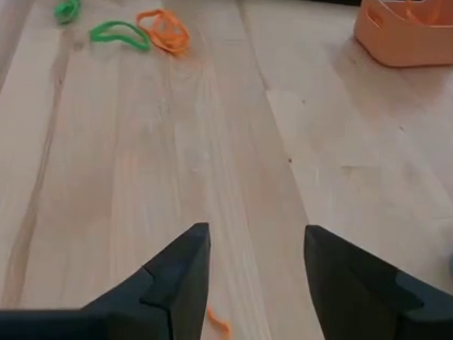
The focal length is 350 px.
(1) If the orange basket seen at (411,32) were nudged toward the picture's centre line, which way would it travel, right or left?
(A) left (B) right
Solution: A
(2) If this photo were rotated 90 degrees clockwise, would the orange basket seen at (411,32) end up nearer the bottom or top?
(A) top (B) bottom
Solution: B
